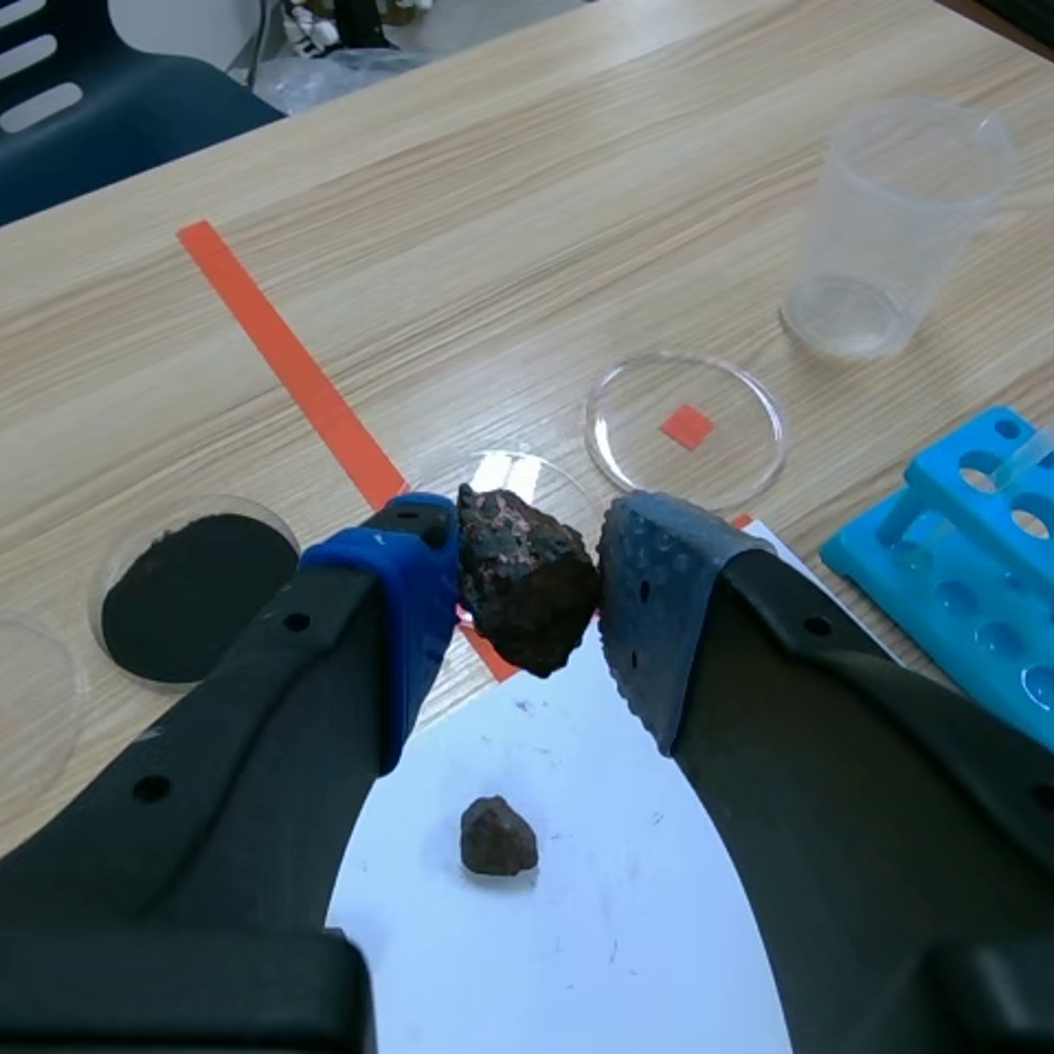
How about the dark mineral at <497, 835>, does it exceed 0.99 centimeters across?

yes

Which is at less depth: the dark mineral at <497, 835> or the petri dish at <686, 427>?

the dark mineral

